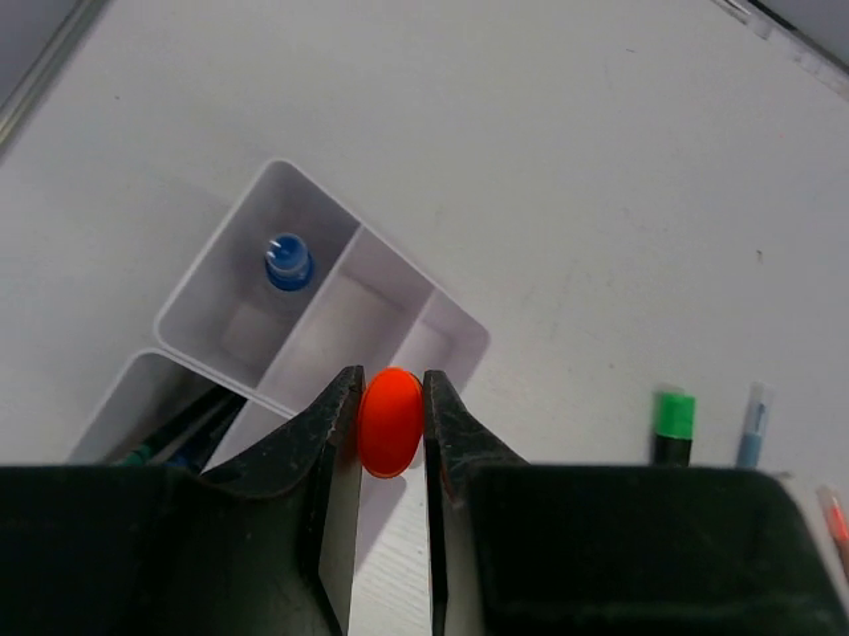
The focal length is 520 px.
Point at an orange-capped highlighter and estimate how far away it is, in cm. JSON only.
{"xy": [391, 427], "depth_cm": 12.6}
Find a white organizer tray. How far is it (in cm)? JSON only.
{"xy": [451, 349], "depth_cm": 37.0}
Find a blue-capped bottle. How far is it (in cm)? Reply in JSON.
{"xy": [287, 259], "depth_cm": 22.3}
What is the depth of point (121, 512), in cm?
3.2
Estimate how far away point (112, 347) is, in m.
0.332
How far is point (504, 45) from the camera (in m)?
0.394
